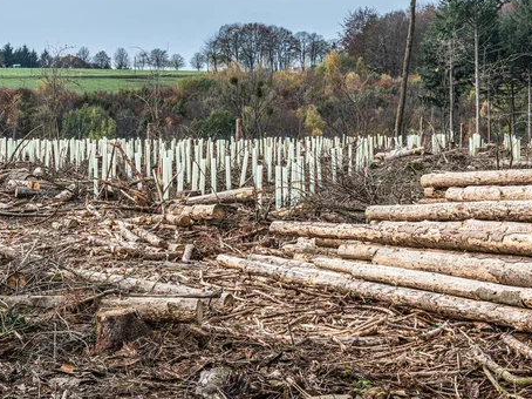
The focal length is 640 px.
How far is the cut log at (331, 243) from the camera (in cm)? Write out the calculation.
Edges: (313, 240), (346, 242)
Real size ≈ 30.6 cm
Size in the image = √((346 − 313)² + (242 − 240)²) = 33 px
Depth = focal length × real size ÷ size in the image = 640 × 30.6 ÷ 33 = 593.5 cm
